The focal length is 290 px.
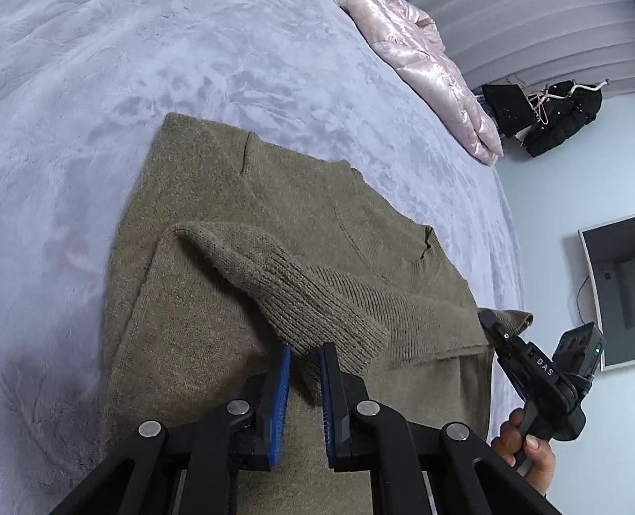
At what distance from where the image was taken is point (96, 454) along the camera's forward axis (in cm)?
7.7

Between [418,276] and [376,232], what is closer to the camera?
[376,232]

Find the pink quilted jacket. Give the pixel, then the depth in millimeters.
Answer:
(422,52), 468 millimeters

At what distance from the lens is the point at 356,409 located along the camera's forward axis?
0.073 metres

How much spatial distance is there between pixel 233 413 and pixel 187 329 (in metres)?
0.056

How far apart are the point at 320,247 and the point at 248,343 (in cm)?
9.4

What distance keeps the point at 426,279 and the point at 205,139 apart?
0.816 feet

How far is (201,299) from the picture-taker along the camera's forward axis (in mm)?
119

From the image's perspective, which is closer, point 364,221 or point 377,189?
point 364,221

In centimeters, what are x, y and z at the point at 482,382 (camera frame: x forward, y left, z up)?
(28.6, -20.3, -14.8)

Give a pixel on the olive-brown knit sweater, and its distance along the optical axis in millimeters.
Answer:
(192,332), 114 millimeters

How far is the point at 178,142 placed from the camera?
135 mm

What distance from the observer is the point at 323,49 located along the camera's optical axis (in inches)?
11.61

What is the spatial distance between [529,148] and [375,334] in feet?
6.688

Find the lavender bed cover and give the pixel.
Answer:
[70, 99]

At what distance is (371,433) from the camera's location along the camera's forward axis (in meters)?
0.066

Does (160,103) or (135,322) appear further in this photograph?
(160,103)

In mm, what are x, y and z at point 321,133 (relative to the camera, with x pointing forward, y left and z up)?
(244, -4, 112)

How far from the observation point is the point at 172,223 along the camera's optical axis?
0.124 meters

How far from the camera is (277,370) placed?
0.309 ft
